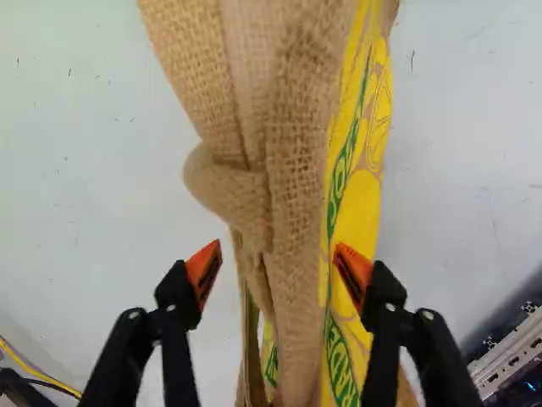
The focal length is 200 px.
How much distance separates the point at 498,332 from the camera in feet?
1.329

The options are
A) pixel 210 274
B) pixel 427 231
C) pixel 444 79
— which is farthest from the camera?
pixel 427 231

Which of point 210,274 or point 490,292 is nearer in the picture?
point 210,274

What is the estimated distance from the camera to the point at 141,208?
1.152 feet

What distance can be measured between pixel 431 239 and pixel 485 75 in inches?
9.51

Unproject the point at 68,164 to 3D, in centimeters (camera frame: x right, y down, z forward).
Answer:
(-35.1, -7.8, 33.0)

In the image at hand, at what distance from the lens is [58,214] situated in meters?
0.366

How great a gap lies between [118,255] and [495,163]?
65.8 cm

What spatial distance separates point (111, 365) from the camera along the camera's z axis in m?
0.087

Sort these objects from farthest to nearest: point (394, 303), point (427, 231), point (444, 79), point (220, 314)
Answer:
point (220, 314) > point (427, 231) > point (444, 79) > point (394, 303)

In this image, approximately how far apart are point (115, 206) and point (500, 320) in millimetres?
773

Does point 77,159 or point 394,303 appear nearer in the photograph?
point 394,303

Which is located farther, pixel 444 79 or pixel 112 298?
pixel 112 298

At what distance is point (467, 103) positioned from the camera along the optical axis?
0.874 feet

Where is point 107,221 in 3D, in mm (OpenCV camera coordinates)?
(-310, 18, 365)

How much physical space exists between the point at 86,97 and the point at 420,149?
0.494 m

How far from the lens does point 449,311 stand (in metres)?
0.389

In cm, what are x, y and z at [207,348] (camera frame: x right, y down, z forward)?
(-16.6, 31.9, 46.8)

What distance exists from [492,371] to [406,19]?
0.597m

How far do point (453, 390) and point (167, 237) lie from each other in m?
0.401

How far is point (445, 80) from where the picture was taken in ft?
0.851

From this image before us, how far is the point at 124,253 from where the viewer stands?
1.274ft

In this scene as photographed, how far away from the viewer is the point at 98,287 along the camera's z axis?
423 millimetres
